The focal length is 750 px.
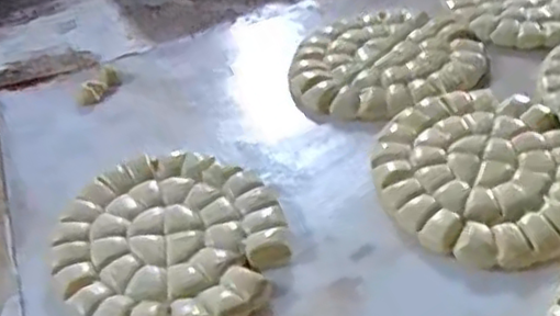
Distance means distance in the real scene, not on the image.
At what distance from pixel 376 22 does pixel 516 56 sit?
23.4 centimetres

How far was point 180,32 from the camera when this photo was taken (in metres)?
1.30

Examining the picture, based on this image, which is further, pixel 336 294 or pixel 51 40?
pixel 51 40

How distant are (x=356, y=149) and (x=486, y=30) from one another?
33.9 centimetres

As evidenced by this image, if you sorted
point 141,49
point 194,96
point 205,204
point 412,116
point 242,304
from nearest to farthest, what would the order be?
point 242,304 < point 205,204 < point 412,116 < point 194,96 < point 141,49

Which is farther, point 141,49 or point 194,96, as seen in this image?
point 141,49

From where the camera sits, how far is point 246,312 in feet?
2.62

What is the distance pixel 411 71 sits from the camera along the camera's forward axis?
110.1 cm

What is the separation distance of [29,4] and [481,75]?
80.1 centimetres

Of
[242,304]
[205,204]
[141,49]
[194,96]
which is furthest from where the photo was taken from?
[141,49]

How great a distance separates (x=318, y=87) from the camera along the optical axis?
1.09m

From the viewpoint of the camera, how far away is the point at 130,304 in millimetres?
812

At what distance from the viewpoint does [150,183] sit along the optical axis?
0.96 meters

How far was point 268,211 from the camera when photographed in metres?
0.90

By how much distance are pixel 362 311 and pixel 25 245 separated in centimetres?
40.9

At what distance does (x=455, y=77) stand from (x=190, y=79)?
40.6cm

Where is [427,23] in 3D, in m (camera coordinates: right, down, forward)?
(0.242, -0.221, 1.205)

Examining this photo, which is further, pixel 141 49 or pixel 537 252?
pixel 141 49

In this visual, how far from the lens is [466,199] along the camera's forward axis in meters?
0.88

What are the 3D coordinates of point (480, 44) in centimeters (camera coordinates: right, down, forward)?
(31.2, -17.7, 114.2)

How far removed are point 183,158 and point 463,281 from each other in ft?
1.32

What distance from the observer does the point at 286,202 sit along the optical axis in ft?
3.05

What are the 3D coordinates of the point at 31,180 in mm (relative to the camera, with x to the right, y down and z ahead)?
(-332, 30, 1018)
